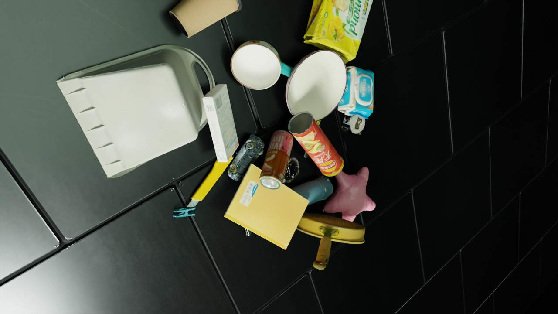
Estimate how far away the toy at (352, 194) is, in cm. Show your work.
Edge pixels: (349, 174), (349, 221)
Real span across the line of sight ≈ 14.0 cm
Span in the image = 221 - 174 = 47 px
Focal length ≈ 400 px
Distance = focal length · real span / span in the image = 400 · 14.0 / 47 = 119.1 cm
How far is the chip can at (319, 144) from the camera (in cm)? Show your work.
Edge pixels: (294, 115), (339, 172)
Real span across the line of sight ≈ 19.5 cm
Span in the image = √((339 - 294)² + (172 - 115)²) = 73 px
Distance = focal length · real span / span in the image = 400 · 19.5 / 73 = 106.8 cm
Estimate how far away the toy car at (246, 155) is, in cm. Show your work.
Edge pixels: (260, 138), (229, 177)
Real span across the line of sight ≈ 12.3 cm
Span in the image = √((260 - 229)² + (177 - 138)²) = 50 px
Distance = focal length · real span / span in the image = 400 · 12.3 / 50 = 98.4 cm
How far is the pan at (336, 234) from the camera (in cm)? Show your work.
Edge pixels: (296, 229), (365, 229)
Real span across the line of sight ≈ 17.7 cm
Span in the image = 365 - 296 = 69 px
Distance = focal length · real span / span in the image = 400 · 17.7 / 69 = 102.6 cm
